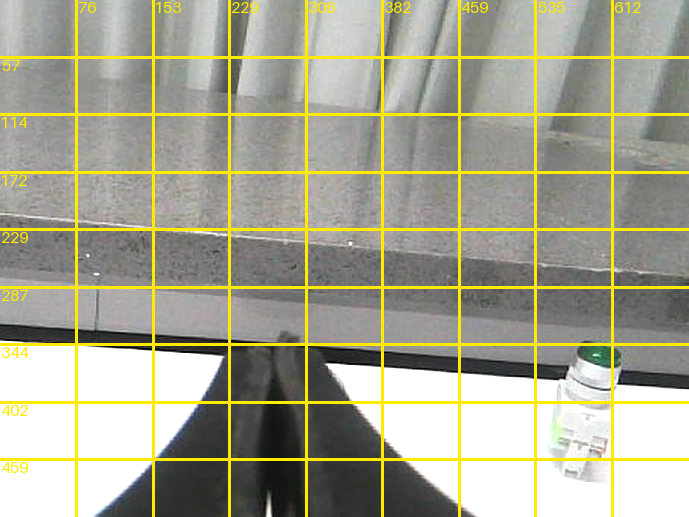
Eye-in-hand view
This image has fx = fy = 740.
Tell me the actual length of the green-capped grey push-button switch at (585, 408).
8 centimeters.

